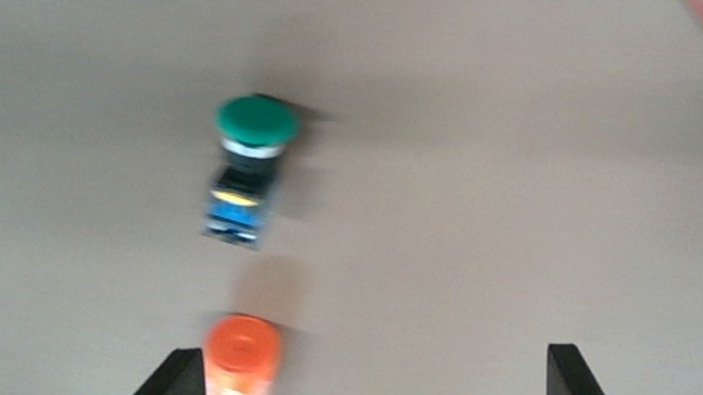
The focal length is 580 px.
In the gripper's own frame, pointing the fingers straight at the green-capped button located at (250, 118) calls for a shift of 7 cm left and 6 cm up.
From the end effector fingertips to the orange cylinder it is 24 cm.
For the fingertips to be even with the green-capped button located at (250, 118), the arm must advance 13 cm.
